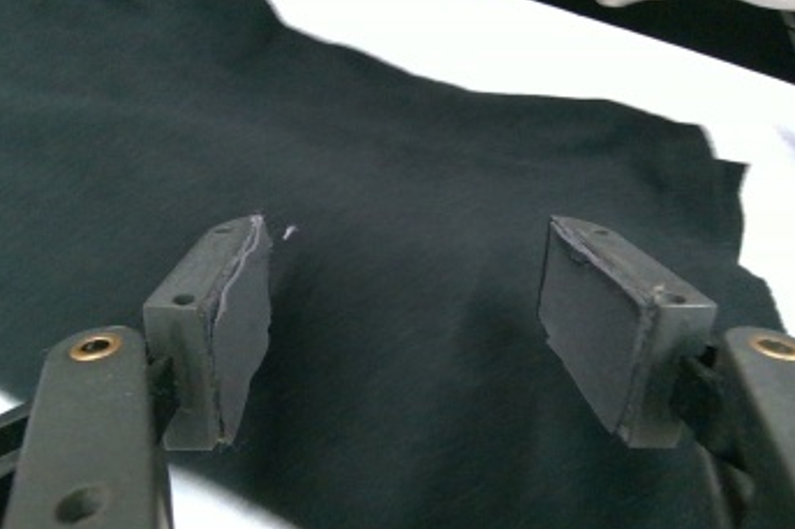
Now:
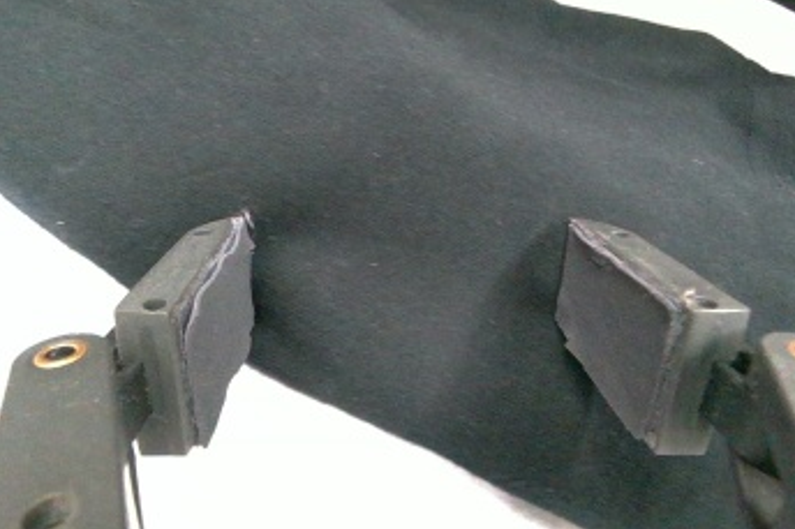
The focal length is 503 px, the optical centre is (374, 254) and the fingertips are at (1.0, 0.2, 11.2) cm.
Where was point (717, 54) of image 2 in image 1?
[622, 116]
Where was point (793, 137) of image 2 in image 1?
[703, 187]
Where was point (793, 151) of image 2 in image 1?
[704, 202]
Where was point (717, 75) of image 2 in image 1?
[626, 136]
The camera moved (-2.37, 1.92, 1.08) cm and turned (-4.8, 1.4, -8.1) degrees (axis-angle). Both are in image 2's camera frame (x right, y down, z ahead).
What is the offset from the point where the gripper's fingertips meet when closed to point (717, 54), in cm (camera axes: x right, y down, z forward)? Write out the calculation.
In image 1: (622, 116)
Lens distortion: small
Without the rotation = (622, 116) rotated by (4.8, -1.4, 8.1) degrees = (633, 108)
Shift in x = 633 − 717 = -84 px
Pixels from centre = 633 − 374 = 259 px
Depth = (focal length × move right − pixels from centre × move ahead) ÷ shift = (503 × (-2.37) − 259 × 1.08) ÷ (-84) = (-1192.11 − 279.72) ÷ (-84) = -1471.83 ÷ (-84) = 17.5 cm
Right of the camera ≈ 12.1 cm
Down from the camera ≈ -7.1 cm
From the fingertips = (right, down, depth) − fingertips = (12.1, -7.1, 17.5) − (1.0, 0.2, 11.2) = (11.1, -7.3, 6.3) cm
Between the fingers? no
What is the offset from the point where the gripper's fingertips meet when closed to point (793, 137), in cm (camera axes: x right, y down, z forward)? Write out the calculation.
In image 1: (703, 187)
Lens distortion: small
Without the rotation = (703, 187) rotated by (4.8, -1.4, 8.1) degrees = (698, 191)
Shift in x = 698 − 793 = -95 px
Pixels from centre = 698 − 374 = 324 px
Depth = (focal length × move right − pixels from centre × move ahead) ÷ shift = (503 × (-2.37) − 324 × 1.08) ÷ (-95) = (-1192.11 − 349.92) ÷ (-95) = -1542.03 ÷ (-95) = 16.2 cm
Right of the camera ≈ 13.7 cm
Down from the camera ≈ -3.8 cm
From the fingertips = (right, down, depth) − fingertips = (13.7, -3.8, 16.2) − (1.0, 0.2, 11.2) = (12.7, -4.0, 5.0) cm
Between the fingers? no
